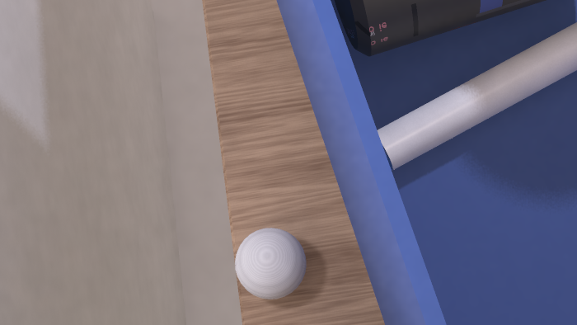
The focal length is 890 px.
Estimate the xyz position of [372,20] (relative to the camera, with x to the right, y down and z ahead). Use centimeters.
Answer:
(4.5, -7.7, 48.2)

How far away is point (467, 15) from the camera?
498mm

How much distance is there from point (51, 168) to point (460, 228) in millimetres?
461

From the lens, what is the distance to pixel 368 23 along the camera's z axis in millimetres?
483

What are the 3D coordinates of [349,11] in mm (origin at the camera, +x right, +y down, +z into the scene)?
(34, -84, 498)

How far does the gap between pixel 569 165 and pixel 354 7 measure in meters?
0.156

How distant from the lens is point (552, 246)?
50.2 cm

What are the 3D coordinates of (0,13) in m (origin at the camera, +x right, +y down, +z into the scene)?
(-0.249, -0.129, 0.768)

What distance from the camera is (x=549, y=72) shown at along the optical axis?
1.677 ft

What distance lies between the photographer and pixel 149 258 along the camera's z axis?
120.3 cm

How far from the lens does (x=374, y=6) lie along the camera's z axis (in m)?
0.477

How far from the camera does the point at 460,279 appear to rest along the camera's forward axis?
50.1 centimetres

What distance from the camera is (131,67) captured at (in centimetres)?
129.5

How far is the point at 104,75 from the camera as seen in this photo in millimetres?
1116
